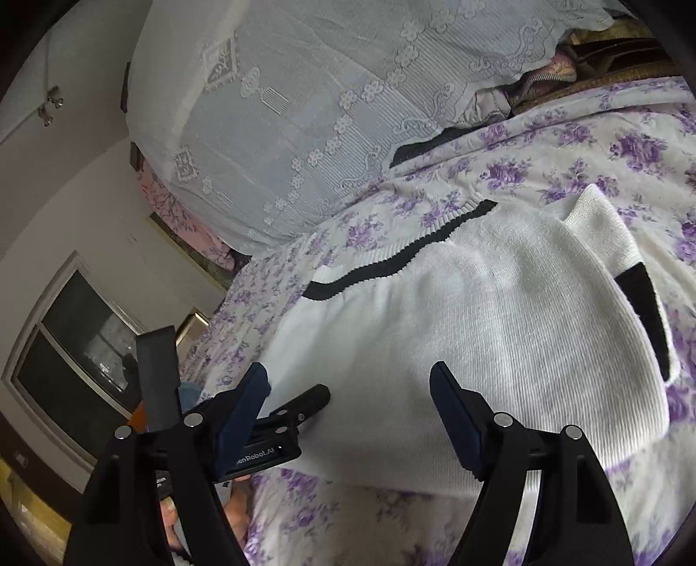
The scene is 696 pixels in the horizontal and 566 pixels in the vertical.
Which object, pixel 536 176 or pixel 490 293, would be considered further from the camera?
pixel 536 176

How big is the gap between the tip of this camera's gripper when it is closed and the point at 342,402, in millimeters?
73

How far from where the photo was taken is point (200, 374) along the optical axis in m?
0.619

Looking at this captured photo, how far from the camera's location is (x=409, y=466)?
0.397ft

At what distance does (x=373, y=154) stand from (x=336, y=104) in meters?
0.144

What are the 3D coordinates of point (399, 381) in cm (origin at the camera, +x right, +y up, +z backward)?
(3.1, -5.4, -16.3)

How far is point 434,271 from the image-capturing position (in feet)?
0.740

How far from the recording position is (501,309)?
145 millimetres

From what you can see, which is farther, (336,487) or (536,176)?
(536,176)

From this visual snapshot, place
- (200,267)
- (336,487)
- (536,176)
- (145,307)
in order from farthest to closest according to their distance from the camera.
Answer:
1. (200,267)
2. (145,307)
3. (536,176)
4. (336,487)

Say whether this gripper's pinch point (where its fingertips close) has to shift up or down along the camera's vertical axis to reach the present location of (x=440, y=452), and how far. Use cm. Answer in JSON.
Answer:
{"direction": "down", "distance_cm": 4.2}

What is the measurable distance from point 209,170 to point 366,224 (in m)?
0.677

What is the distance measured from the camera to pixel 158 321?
1.382 m

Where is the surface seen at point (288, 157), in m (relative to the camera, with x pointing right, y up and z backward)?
(-0.160, 0.364, -0.627)

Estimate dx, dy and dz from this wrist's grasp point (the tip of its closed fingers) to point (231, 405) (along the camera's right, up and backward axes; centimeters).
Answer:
(-4.2, -0.1, 4.8)

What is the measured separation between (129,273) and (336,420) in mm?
1803

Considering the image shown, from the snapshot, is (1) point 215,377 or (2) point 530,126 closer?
(2) point 530,126

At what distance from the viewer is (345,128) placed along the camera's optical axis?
51.7cm

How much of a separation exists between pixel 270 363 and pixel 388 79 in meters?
0.535

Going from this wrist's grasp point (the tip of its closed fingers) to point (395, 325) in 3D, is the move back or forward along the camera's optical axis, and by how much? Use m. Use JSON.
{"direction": "forward", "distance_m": 0.083}

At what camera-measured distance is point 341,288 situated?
32.7cm

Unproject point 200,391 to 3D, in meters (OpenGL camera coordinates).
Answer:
(-0.318, -0.203, -0.487)

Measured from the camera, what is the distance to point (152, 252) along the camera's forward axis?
139.5 cm

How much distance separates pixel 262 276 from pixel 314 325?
59.9 centimetres

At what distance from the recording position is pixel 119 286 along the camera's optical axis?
1.248 metres

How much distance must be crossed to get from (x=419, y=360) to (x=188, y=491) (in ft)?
0.475

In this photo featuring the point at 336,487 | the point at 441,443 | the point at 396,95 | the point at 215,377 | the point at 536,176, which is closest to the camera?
the point at 441,443
